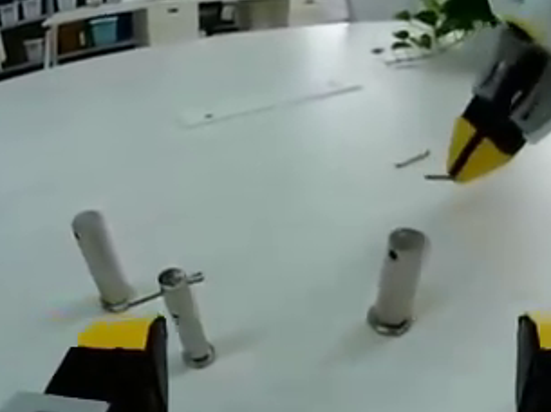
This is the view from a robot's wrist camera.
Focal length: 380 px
**For this image, determine the depth of pixel (x=226, y=280).**
Roughly 25.0 cm.

**What's the straight distance from pixel (x=226, y=280) over to pixel (x=170, y=8)?**
Roughly 275.9 cm.

**Give me the depth of pixel (x=170, y=8).**
Roughly 246.4 cm.

**What distance is pixel (x=188, y=387) from the camera at?**
Roughly 18.5 cm.

**Along the camera's depth axis, how much farther is pixel (x=331, y=411) than pixel (x=522, y=391)?**
Roughly 9.5 cm.

**Pixel (x=391, y=224) is how far from pixel (x=188, y=387)?**
Roughly 19.3 cm.

